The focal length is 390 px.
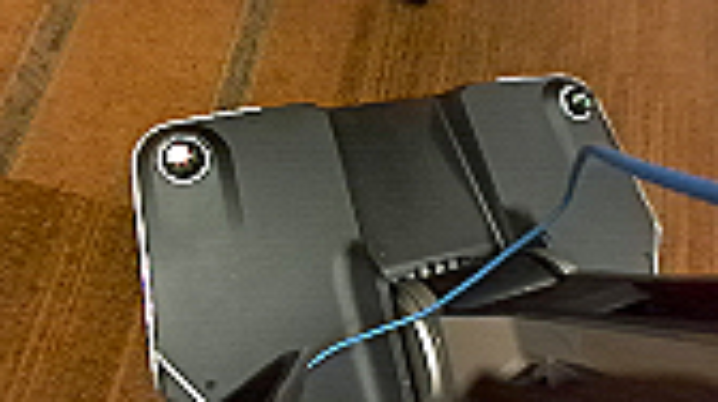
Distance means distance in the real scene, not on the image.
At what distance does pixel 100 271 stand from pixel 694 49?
1.466 metres

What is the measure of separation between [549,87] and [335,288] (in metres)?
0.429

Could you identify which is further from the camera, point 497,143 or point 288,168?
point 497,143

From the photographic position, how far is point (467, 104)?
525 mm

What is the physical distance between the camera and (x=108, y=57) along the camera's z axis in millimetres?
694

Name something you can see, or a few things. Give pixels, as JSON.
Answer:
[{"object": "thin blue cable", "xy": [502, 258]}]

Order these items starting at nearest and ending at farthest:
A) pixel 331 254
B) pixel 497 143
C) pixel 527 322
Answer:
pixel 527 322 < pixel 331 254 < pixel 497 143

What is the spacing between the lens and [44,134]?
64.7 centimetres

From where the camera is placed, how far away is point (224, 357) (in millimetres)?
386

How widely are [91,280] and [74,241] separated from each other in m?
0.070

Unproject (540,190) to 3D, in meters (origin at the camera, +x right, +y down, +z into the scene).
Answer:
(0.246, -0.015, 0.523)

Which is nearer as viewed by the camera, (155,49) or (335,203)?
(335,203)

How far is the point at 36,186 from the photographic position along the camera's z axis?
0.630m

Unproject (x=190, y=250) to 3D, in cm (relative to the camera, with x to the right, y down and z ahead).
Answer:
(-17.6, 5.1, 40.5)

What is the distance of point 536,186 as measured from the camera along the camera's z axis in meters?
0.523

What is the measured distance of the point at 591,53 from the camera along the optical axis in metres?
0.969

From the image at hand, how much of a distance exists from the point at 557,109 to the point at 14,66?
2.815ft

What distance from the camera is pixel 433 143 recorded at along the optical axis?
53.9cm
